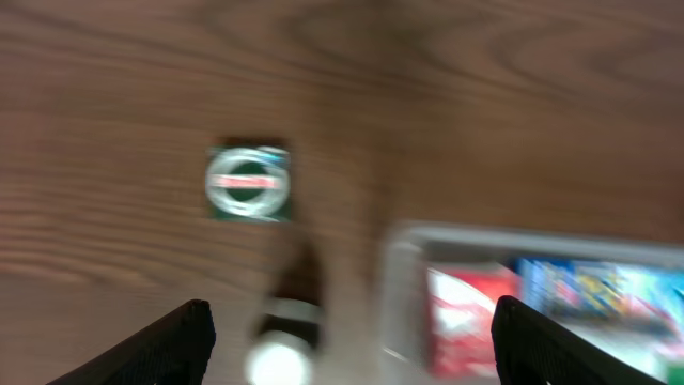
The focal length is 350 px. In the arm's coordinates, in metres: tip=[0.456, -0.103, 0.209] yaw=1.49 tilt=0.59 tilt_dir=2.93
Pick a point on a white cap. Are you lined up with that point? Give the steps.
White cap: at (279, 358)
Going straight down, the gripper lands at: (322, 261)
Offset right in the image ≈ -0.026 m
Offset up in the image ≈ -0.046 m
Image right, in the arm's axes = (cos(yaw), sin(yaw)) = (cos(1.49), sin(1.49)) = (0.081, 0.997)
Image up, in the arm's axes = (-sin(yaw), cos(yaw)) = (-0.997, 0.081)
Move = offset right × image right + offset up × image up = -0.026 × (0.081, 0.997) + (-0.046) × (-0.997, 0.081) = (0.044, -0.030) m
Goal = tip + move = (0.456, -0.103) + (0.044, -0.030) = (0.500, -0.133) m
Length of the move = √(0.044² + (-0.030)²) = 0.053 m
Lined up (within 0.02 m)? 0.053 ≥ 0.02, so no
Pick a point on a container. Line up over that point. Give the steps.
Container: at (423, 242)
Going straight down, the gripper lands at: (322, 261)
Offset right in the image ≈ 0.092 m
Offset up in the image ≈ 0.018 m
Image right, in the arm's axes = (cos(yaw), sin(yaw)) = (cos(1.49), sin(1.49)) = (0.081, 0.997)
Image up, in the arm's axes = (-sin(yaw), cos(yaw)) = (-0.997, 0.081)
Move = offset right × image right + offset up × image up = 0.092 × (0.081, 0.997) + 0.018 × (-0.997, 0.081) = (-0.010, 0.093) m
Goal = tip + move = (0.456, -0.103) + (-0.010, 0.093) = (0.446, -0.010) m
Length of the move = √((-0.010)² + 0.093²) = 0.094 m
Lined up to begin with (within 0.02 m)? 0.094 ≥ 0.02, so no
